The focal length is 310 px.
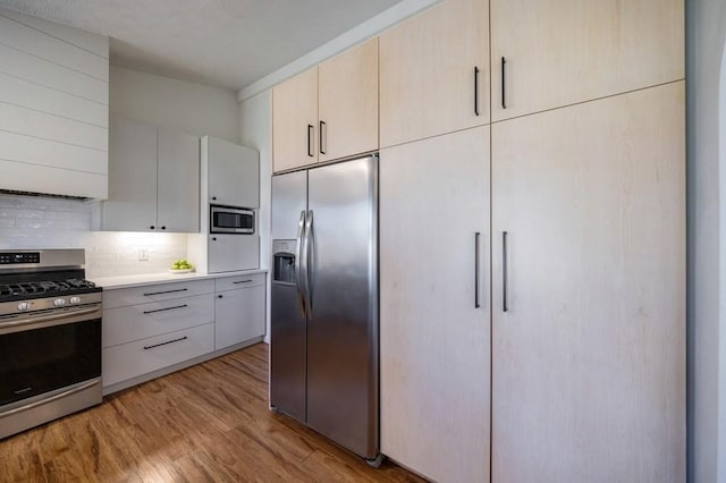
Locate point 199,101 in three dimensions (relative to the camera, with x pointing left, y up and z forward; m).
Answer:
(1.98, 1.69, 3.78)

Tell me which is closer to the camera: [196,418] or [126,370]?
[196,418]

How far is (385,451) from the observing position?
1.77m

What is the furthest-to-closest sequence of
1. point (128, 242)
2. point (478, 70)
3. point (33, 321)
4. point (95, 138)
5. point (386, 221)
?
point (128, 242)
point (95, 138)
point (33, 321)
point (386, 221)
point (478, 70)

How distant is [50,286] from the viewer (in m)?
2.30

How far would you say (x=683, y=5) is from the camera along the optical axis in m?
0.97

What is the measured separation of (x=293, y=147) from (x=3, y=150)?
2.01m

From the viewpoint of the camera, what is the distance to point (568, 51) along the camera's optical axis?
1.16 meters

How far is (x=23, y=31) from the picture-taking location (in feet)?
7.42

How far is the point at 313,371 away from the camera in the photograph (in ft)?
6.62

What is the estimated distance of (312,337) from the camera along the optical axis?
2.01 meters

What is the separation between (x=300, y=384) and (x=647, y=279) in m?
1.93

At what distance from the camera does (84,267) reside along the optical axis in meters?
2.89

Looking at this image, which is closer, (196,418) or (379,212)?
(379,212)

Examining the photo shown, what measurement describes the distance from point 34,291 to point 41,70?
163 cm

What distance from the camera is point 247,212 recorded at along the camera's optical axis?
376 cm

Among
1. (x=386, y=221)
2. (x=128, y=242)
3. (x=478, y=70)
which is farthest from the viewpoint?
(x=128, y=242)

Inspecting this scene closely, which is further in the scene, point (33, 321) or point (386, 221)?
point (33, 321)

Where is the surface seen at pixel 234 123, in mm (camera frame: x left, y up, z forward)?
(1695, 1560, 4125)

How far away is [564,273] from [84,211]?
379cm

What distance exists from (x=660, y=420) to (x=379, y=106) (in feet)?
5.75

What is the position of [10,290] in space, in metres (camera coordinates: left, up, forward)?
(2.34, -0.33, 2.08)

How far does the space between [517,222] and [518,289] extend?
0.91 ft
